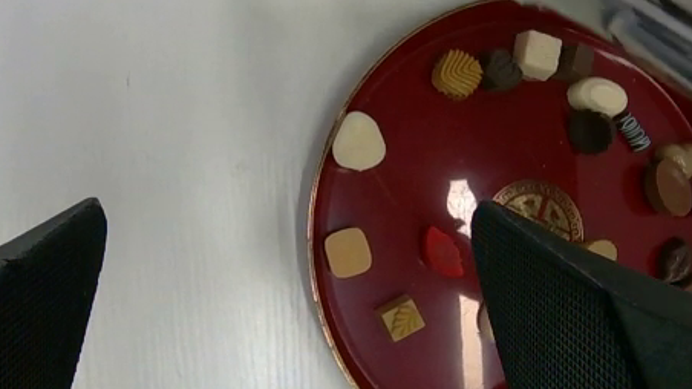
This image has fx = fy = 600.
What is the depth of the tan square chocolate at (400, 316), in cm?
34.1
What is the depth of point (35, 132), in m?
0.35
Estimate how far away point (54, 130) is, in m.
0.35
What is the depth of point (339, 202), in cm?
36.5
